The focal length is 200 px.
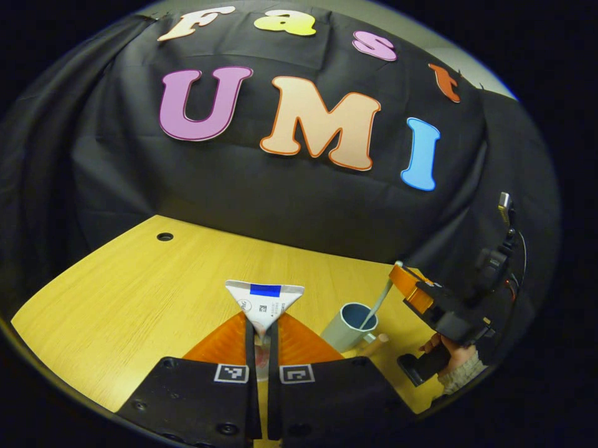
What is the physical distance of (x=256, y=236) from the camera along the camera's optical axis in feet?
2.25

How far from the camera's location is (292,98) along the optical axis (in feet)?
1.66

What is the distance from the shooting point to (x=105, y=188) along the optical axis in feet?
1.54

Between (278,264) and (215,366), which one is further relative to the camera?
(278,264)

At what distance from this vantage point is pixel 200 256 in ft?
1.61

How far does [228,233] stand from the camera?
676 millimetres

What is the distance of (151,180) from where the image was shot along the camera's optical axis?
0.56 m

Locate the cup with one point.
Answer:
[349,325]

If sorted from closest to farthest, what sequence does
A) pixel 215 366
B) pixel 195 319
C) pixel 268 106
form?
pixel 215 366
pixel 195 319
pixel 268 106

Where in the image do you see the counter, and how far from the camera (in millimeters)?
[128,292], 271 millimeters

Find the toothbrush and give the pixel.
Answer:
(375, 307)

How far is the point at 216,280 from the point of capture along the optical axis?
0.42m

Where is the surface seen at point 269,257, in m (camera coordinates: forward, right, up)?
(0.596, -0.089, -0.118)

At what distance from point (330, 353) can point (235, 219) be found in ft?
2.07

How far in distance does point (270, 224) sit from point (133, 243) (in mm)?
449

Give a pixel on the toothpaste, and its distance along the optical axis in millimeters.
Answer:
(264,302), 117 millimeters

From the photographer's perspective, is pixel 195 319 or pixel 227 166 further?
pixel 227 166

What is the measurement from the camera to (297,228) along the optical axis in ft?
2.24

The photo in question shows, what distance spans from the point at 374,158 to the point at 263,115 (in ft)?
1.26

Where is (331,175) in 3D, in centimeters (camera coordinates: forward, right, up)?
(61.8, 10.6, 17.4)

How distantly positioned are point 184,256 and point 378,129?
74.3 centimetres
